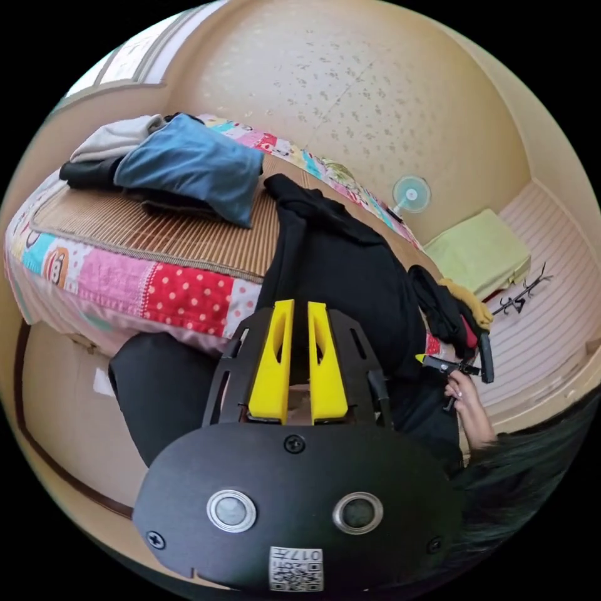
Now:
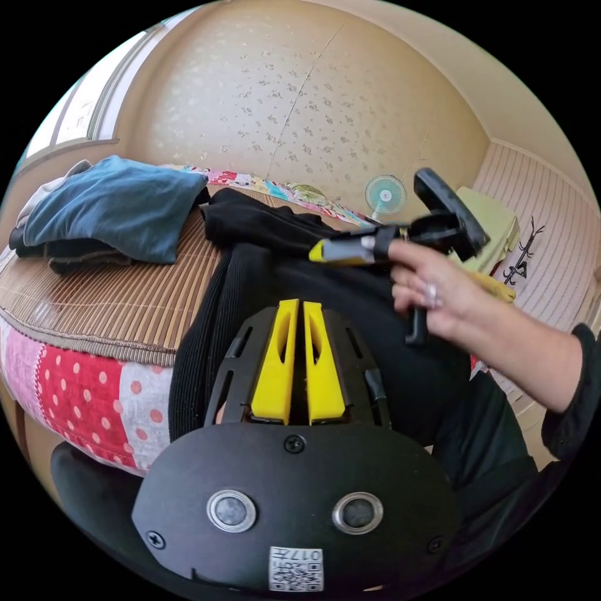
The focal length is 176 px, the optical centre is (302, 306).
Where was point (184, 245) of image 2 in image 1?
[253, 213]
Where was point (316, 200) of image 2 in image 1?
[345, 181]
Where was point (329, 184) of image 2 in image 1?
[362, 169]
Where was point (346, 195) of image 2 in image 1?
[375, 182]
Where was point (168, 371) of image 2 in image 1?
[260, 285]
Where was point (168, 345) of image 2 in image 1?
[259, 274]
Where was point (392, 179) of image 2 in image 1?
[422, 181]
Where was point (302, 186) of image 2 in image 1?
[336, 164]
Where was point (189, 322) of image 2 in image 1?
[268, 265]
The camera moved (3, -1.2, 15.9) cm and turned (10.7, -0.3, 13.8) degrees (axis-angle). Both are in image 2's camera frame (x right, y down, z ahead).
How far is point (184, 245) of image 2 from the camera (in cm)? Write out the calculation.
Match in image 1: (253, 213)
Lens distortion: too large to triangulate
Depth ≈ 21.3 cm
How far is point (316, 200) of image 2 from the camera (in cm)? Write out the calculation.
Match in image 1: (345, 181)
Lens distortion: too large to triangulate
Depth ≈ 117.8 cm
